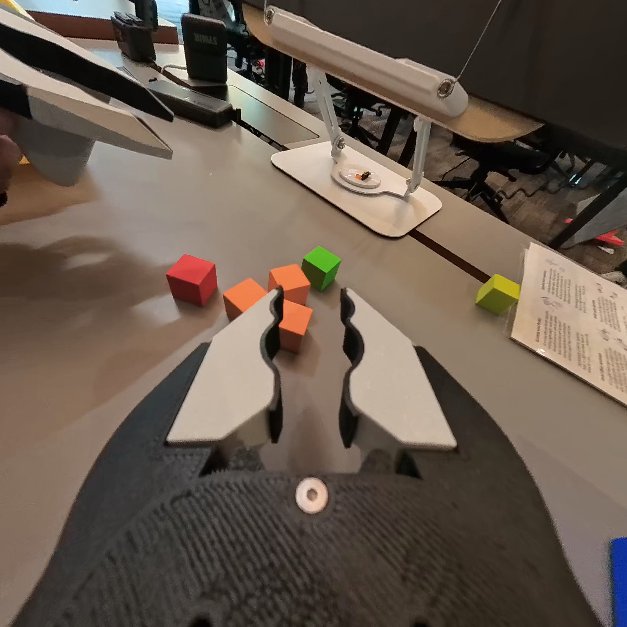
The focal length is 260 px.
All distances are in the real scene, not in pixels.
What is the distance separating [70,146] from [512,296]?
35.4cm

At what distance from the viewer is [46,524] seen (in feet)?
0.395

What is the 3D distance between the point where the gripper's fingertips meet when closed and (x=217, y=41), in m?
0.609

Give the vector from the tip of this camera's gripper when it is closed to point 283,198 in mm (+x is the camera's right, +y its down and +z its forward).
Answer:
(-37, -128, 173)

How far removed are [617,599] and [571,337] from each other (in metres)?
0.205

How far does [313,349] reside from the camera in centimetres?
20.4

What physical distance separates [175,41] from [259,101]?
15.23 inches

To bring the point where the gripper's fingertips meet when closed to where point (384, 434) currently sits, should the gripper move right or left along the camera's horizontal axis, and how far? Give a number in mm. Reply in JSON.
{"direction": "right", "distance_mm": 18}

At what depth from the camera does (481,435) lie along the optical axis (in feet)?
0.211

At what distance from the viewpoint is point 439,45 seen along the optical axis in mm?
203

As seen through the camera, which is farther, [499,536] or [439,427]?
[439,427]

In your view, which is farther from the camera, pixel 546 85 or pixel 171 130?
pixel 171 130

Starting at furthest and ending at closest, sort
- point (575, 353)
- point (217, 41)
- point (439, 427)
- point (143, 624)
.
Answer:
point (217, 41), point (575, 353), point (439, 427), point (143, 624)

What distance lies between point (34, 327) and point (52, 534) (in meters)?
0.124

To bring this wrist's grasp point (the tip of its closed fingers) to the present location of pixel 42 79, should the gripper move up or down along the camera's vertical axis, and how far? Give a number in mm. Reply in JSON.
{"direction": "up", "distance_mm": 104}

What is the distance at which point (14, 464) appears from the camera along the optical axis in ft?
0.429

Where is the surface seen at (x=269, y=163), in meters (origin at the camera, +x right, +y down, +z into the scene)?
(-0.063, -0.214, 0.375)

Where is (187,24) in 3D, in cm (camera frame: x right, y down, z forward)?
(-21.8, -49.9, 45.5)

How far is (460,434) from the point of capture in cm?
6.4

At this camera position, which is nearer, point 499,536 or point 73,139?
point 499,536

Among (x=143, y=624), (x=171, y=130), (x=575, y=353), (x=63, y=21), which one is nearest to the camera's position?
(x=143, y=624)

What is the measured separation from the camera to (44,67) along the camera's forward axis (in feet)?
0.530

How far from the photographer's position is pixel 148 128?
0.162 meters

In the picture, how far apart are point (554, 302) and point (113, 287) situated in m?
0.437

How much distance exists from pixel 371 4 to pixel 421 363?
0.305 metres

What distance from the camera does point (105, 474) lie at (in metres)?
0.056

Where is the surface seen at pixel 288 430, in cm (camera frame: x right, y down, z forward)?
(-1.6, 7.3, 16.5)
